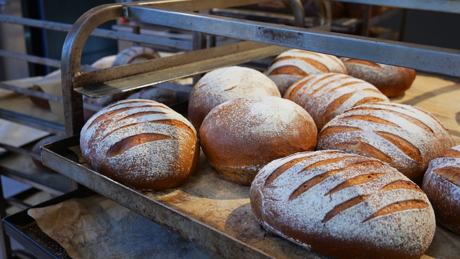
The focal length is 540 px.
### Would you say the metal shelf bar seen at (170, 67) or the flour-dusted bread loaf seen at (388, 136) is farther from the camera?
The metal shelf bar is deeper.

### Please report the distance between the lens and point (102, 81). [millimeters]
1042 mm or so.

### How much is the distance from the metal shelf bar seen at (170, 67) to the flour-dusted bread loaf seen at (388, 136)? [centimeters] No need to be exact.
Roughly 49 cm in a straight line.

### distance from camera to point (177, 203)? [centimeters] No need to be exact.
Point (177, 203) sits about 89 cm away.

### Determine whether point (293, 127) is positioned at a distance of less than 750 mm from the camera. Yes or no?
no

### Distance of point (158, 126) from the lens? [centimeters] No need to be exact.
93 cm.

